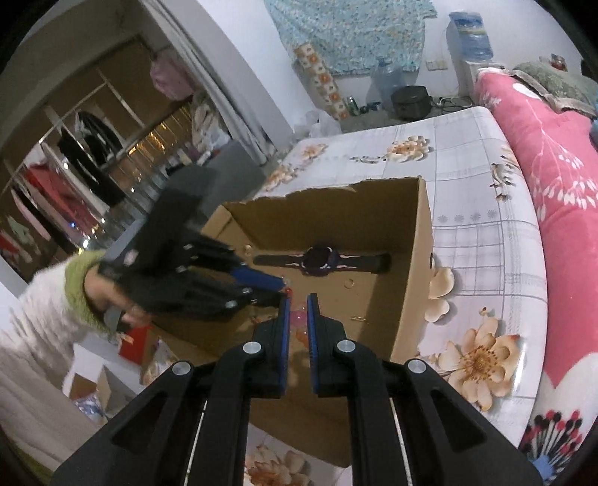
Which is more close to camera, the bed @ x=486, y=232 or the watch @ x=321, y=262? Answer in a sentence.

Weighing the bed @ x=486, y=232 against the watch @ x=321, y=262 for camera distance, the nearer is the bed.

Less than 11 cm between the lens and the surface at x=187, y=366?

Yes

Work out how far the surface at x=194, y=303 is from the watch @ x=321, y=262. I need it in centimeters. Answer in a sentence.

The estimated distance from the watch @ x=321, y=262 to the surface at x=194, y=303 is 18.8 cm.

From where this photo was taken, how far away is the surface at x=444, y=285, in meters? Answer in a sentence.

The distance between the lens and the surface at x=444, y=285 is 0.211 m.

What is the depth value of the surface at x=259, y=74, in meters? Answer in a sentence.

Seen from the camera, the surface at x=259, y=74 lies at a depth of 1.367 m.

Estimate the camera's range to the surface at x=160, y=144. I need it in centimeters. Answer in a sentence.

The surface at x=160, y=144 appears at a camera distance of 211.7 cm.

